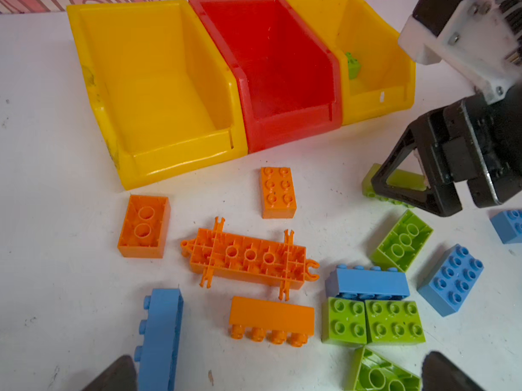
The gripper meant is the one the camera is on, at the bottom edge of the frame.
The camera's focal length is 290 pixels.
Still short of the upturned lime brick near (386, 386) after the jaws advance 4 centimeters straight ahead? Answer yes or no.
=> yes
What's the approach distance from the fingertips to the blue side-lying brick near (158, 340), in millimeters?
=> 76 millimeters
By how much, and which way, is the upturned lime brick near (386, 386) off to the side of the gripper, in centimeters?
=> right by 8.5 centimeters
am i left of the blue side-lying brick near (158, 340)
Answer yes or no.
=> no
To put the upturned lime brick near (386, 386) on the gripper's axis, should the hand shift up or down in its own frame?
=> down
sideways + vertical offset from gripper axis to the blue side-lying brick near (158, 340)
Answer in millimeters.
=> left by 78 millimeters / down by 73 millimeters
